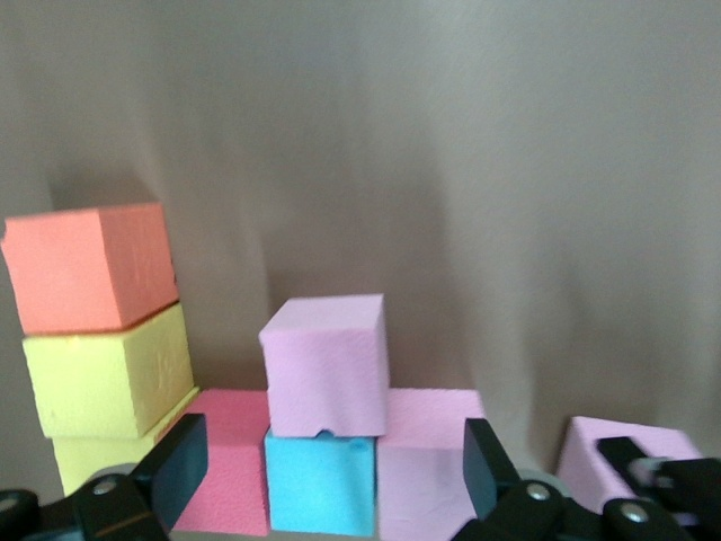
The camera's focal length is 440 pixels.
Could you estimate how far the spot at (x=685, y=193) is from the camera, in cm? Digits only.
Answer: 23.5
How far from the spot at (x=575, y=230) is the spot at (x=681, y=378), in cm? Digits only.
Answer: 11.2
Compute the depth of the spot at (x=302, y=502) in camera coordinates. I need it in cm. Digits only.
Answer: 23.5
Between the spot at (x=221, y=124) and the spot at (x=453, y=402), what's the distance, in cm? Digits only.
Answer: 21.4
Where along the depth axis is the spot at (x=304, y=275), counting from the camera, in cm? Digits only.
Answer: 26.9
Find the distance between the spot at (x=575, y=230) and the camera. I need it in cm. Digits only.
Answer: 24.6
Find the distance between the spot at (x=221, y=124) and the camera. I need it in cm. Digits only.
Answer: 25.4
